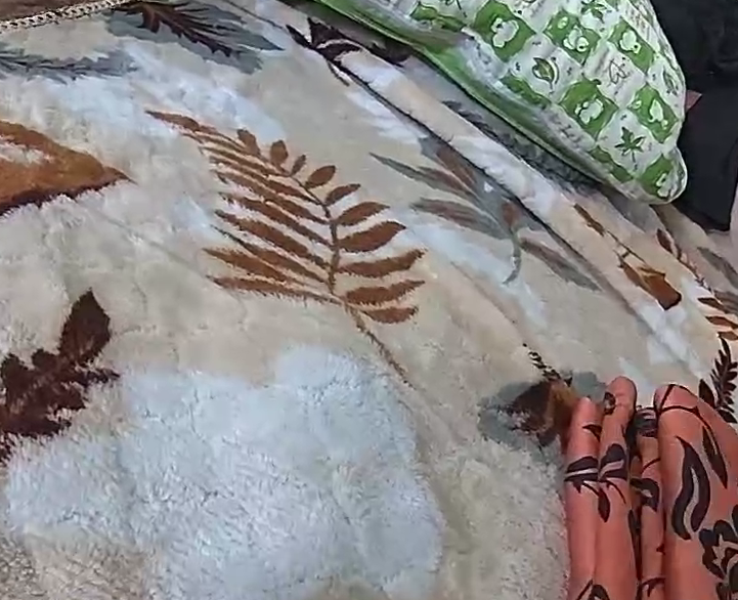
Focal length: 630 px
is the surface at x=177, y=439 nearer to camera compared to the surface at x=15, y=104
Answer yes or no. yes
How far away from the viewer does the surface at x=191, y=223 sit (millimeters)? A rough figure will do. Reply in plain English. 249 millimeters.
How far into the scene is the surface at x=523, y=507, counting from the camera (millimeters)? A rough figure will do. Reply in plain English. Approximately 224 millimeters.
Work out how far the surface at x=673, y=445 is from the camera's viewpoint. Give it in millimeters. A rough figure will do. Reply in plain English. 231 millimeters.
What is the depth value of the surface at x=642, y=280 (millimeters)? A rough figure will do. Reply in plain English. 450 millimeters.
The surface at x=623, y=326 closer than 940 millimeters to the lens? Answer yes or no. yes
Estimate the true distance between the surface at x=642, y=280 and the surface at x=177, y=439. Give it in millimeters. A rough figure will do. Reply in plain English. Roughly 387 millimeters in a straight line.
